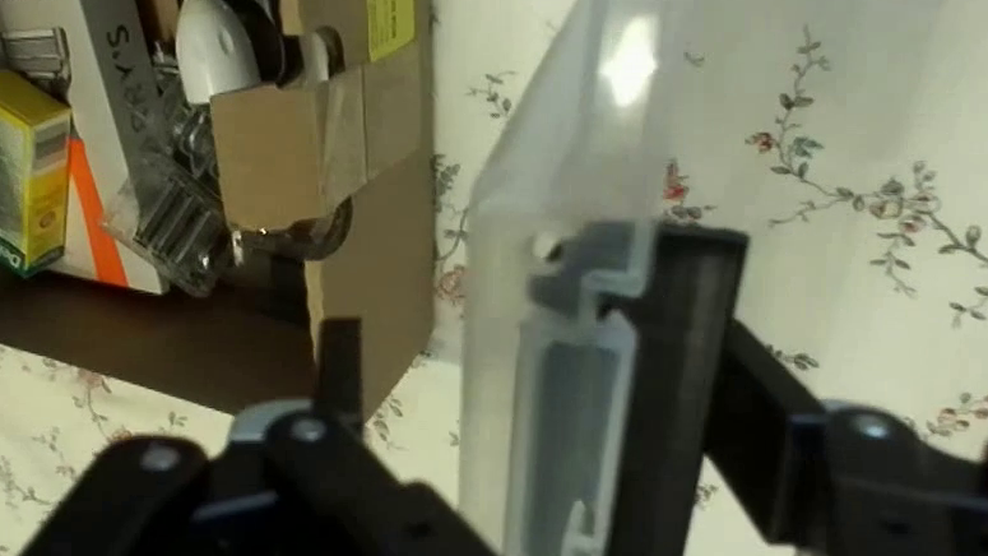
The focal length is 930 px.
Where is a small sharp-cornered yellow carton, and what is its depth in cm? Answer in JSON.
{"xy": [19, 120], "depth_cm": 45.1}
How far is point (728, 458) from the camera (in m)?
0.151
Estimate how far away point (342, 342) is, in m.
0.152
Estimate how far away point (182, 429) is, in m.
0.595
